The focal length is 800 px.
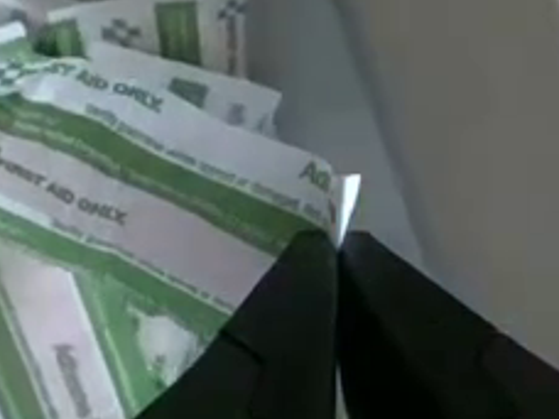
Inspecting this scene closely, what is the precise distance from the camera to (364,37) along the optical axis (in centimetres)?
16.1

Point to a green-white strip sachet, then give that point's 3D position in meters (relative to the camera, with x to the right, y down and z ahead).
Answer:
(131, 214), at (-0.025, 0.001, 0.134)

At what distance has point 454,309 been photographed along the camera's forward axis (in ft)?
0.267

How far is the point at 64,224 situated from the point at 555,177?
0.257 ft

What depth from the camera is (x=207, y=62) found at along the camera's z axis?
0.135 meters

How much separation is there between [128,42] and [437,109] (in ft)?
0.184

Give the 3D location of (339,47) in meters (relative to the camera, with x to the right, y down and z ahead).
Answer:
(0.013, -0.034, 0.165)

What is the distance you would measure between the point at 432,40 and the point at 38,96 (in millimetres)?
65

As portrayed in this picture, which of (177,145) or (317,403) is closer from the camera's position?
(317,403)

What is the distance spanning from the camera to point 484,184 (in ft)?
0.456

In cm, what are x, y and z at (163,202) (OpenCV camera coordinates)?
(-1.9, -0.1, 13.3)

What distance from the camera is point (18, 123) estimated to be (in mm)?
129

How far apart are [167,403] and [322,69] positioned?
0.369ft

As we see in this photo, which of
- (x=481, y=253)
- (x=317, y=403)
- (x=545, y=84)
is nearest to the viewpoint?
(x=317, y=403)

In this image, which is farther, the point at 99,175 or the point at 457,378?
the point at 99,175

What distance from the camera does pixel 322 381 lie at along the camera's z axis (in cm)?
6.8

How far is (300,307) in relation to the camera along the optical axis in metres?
0.082

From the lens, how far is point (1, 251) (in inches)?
5.32
